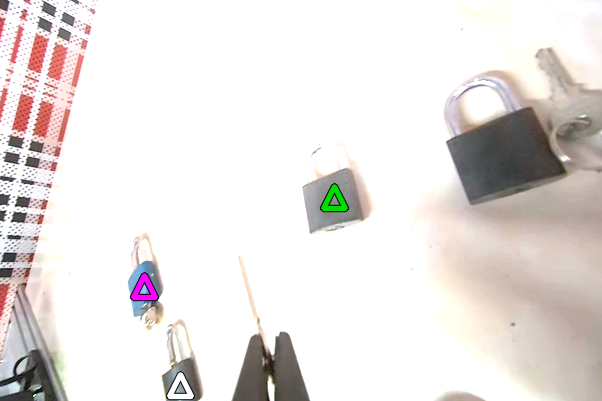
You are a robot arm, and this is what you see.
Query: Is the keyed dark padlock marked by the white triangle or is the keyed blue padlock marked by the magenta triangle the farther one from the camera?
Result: keyed blue padlock
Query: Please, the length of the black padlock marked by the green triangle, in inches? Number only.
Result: 2
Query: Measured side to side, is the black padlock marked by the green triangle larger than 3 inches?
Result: no
